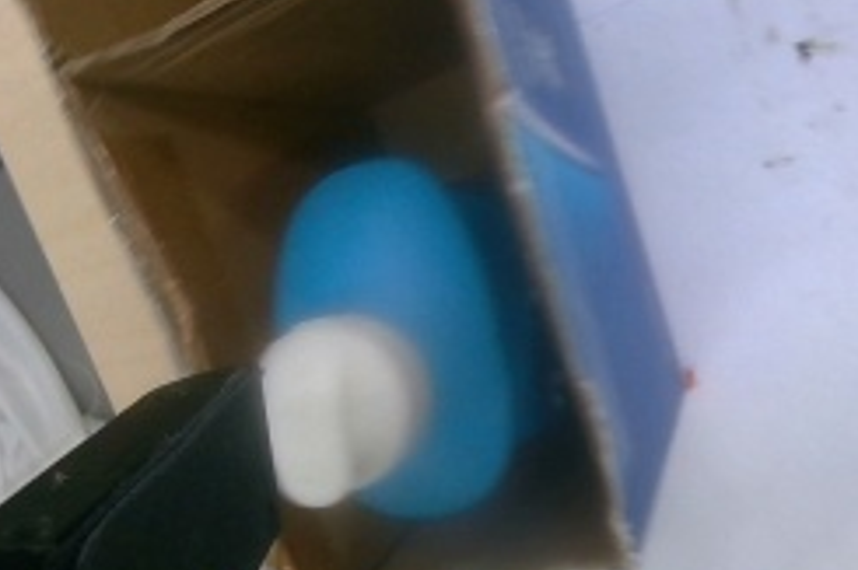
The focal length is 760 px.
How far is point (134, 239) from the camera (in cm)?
18.1
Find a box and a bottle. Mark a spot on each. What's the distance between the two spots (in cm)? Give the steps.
Box: pixel (260, 64), depth ≈ 20.8 cm
Bottle: pixel (404, 379), depth ≈ 15.7 cm
Gap across the image ≈ 9.9 cm
Depth gap = 20.8 − 15.7 = 5.1 cm
Straight-line distance = √(gap across the image² + depth gap²) = √(9.9² + 5.1²) = 11.1 cm
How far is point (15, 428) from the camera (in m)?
1.208
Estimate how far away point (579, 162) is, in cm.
22.2
